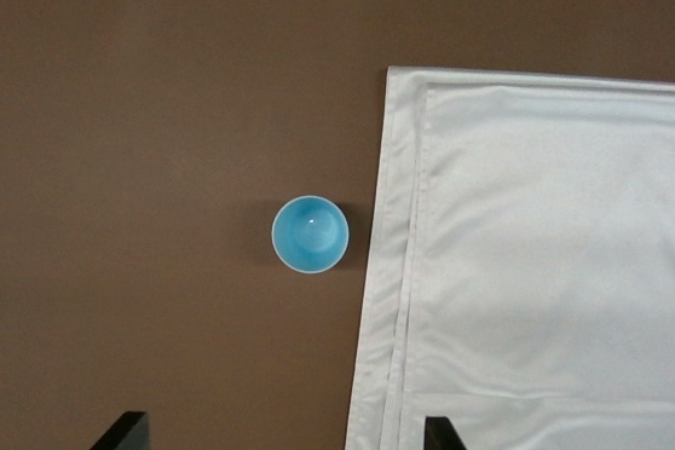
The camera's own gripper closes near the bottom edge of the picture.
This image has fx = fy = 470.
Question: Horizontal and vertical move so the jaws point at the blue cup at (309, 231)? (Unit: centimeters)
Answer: 0.0 centimeters right; 6.2 centimeters up.

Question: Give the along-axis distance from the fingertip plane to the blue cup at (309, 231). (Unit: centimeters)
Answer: About 38.7 centimeters.

